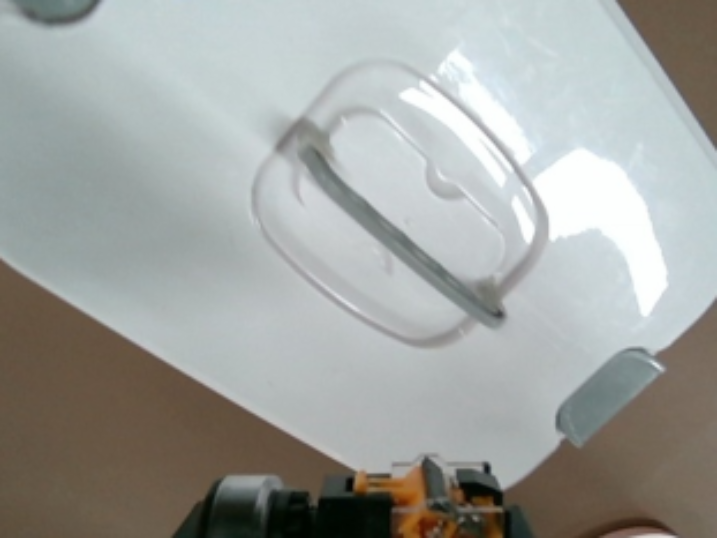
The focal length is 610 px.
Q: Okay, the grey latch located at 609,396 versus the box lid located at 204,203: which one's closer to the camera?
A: The box lid.
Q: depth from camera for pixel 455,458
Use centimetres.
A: About 31.7 centimetres.
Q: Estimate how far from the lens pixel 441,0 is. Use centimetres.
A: About 22.9 centimetres.
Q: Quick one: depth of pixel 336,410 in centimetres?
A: About 29.4 centimetres.
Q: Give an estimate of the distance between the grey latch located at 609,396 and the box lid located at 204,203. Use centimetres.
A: About 22.4 centimetres.
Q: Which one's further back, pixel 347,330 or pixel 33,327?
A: Pixel 33,327.
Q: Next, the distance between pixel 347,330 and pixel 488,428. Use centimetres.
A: About 9.8 centimetres.
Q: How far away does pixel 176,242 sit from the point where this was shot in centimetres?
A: About 25.4 centimetres.
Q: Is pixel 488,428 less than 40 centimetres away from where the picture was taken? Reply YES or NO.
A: YES.
